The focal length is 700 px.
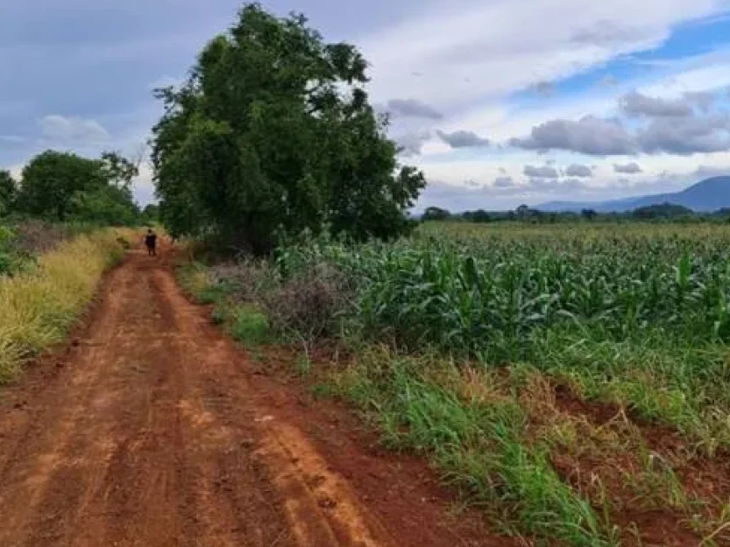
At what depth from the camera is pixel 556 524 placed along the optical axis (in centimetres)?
389

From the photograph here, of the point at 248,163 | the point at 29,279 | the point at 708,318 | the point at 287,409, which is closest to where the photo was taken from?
the point at 287,409

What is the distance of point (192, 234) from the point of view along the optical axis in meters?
29.4

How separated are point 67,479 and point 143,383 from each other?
9.52 ft

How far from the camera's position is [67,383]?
7793 millimetres

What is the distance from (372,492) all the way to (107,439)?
243 cm

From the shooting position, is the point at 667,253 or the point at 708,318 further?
the point at 667,253

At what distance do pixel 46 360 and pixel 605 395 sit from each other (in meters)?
6.80

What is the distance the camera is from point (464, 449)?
513 centimetres

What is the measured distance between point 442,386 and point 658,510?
2.67m

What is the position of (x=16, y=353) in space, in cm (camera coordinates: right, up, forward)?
(-414, -95, 846)

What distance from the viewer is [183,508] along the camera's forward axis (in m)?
4.39

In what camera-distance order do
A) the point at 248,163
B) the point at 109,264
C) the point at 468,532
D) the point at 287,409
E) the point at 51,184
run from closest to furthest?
the point at 468,532, the point at 287,409, the point at 248,163, the point at 109,264, the point at 51,184

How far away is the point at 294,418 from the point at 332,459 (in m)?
1.19

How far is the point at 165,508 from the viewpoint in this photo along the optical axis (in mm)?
4401

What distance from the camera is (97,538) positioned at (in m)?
4.00

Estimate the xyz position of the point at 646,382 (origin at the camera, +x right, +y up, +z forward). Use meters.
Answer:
(2.52, -0.97, 6.24)

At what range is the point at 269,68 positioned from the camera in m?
22.4

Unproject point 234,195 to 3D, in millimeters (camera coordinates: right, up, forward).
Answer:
(-4173, 2497, 22586)

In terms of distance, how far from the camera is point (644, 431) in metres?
5.42

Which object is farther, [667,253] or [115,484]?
[667,253]

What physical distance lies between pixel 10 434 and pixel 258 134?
54.3ft

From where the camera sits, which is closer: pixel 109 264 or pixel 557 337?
pixel 557 337
